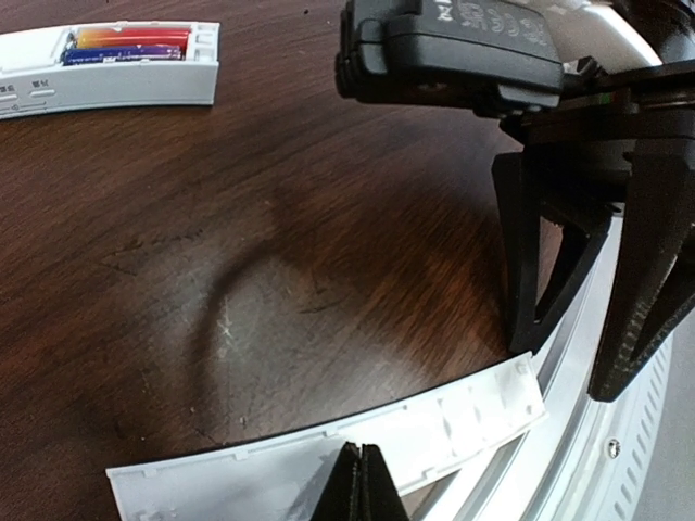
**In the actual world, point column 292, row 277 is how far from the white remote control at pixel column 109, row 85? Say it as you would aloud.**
Nine centimetres.

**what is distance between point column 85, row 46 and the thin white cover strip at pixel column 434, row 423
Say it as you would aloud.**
Eighteen centimetres.

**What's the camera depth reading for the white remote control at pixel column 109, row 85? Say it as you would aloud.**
Nine centimetres.

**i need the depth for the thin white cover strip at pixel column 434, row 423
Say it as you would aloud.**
Eleven centimetres.

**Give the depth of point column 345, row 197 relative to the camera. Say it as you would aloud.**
Thirteen centimetres.

